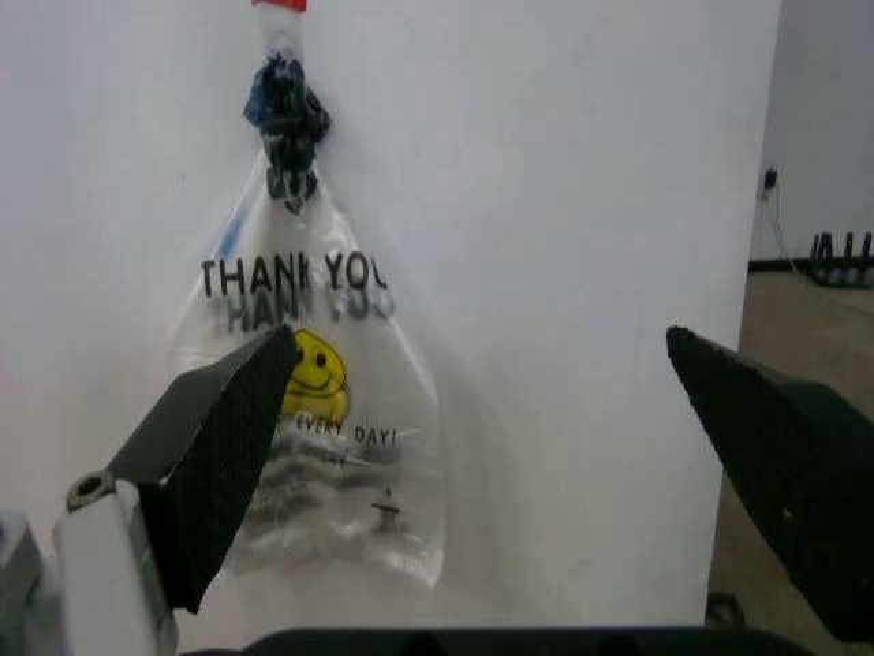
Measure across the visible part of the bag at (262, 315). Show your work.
Real size ~ 25.1 cm
Endpoints: (173, 339), (391, 282)
Size in pixels = sqrt((391 - 173)**2 + (339 - 282)**2) = 225 px
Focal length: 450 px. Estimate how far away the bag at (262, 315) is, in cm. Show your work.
Distance from the camera = focal length * real size / size in pixels = 450 * 25.1 / 225 = 50.2 cm
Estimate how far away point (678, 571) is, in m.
0.583
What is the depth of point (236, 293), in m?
0.481
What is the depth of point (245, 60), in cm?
46.3
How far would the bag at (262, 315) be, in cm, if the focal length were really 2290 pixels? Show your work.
Distance from the camera = focal length * real size / size in pixels = 2290 * 25.1 / 225 = 255.5 cm
